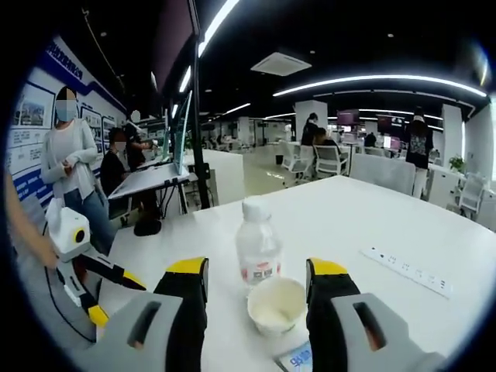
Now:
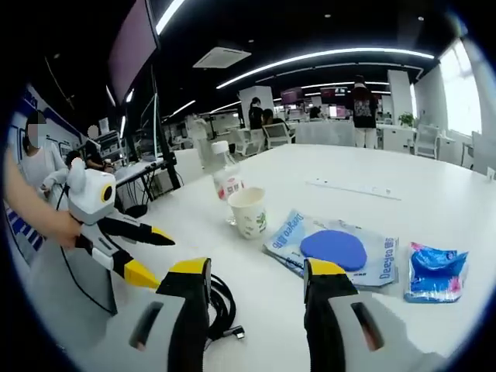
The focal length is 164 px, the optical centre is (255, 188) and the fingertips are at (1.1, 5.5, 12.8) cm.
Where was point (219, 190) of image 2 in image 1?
[243, 268]
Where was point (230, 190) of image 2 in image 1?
[258, 275]
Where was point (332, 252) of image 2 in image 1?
out of view
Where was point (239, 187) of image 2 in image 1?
[272, 273]
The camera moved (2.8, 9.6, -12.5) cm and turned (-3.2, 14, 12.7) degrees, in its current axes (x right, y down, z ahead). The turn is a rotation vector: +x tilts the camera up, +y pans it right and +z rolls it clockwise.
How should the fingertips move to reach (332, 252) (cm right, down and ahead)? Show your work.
In image 1: out of view, so can't triangulate
Depth ≈ 21.6 cm
Right of the camera ≈ 11.7 cm
Down from the camera ≈ 9.7 cm
From the fingertips = (right, down, depth) - fingertips = (11.7, 9.7, 21.6) - (1.1, 5.5, 12.8) = (10.6, 4.2, 8.8) cm
Between the fingers? no
